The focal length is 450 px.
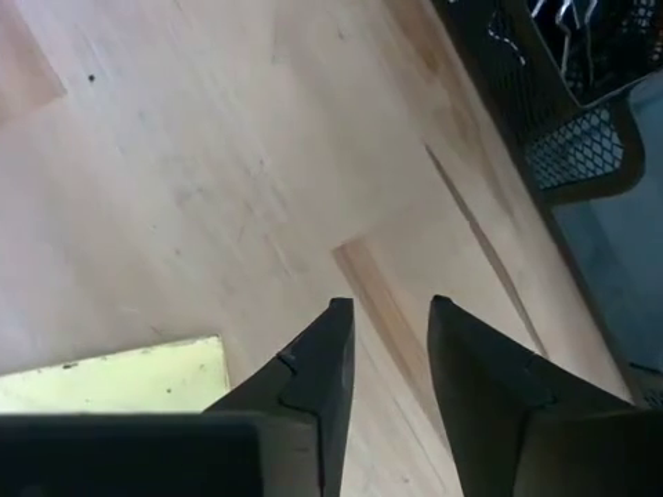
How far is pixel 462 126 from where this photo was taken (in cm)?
14.7

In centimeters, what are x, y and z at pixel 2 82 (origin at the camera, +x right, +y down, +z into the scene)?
(-9.6, -4.9, 13.6)

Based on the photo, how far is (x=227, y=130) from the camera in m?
0.14

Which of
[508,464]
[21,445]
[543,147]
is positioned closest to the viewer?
[21,445]

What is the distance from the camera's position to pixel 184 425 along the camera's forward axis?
35mm

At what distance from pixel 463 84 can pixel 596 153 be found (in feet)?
0.17

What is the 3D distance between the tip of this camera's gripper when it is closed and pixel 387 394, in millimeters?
45

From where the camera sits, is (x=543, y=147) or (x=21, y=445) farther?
(x=543, y=147)

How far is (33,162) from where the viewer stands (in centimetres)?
13.6

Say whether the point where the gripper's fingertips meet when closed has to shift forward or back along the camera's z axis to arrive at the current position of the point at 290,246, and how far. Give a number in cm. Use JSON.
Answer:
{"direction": "forward", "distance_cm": 3.3}

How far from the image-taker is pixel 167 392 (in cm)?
13.7

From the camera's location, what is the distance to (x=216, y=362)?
139 millimetres

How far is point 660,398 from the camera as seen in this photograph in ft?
0.44

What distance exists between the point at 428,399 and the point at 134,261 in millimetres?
102

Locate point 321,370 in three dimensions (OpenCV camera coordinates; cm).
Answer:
(-0.1, 1.9, 7.0)

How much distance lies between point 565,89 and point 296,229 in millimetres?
84

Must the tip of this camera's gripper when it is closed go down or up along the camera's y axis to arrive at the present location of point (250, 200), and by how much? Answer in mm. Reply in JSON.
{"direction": "up", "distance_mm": 33}

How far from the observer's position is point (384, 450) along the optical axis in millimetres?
143

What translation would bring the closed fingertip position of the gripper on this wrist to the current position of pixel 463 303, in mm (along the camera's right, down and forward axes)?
(27, 0, 37)

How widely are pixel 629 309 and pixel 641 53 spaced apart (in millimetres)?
83

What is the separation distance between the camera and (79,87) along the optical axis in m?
0.14

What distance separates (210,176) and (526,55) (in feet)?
0.32

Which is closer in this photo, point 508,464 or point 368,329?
point 508,464

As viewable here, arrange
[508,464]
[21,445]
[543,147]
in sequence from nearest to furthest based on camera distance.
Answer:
1. [21,445]
2. [508,464]
3. [543,147]

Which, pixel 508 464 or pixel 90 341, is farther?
pixel 90 341

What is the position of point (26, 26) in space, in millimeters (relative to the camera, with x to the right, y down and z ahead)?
(-90, -66, 136)
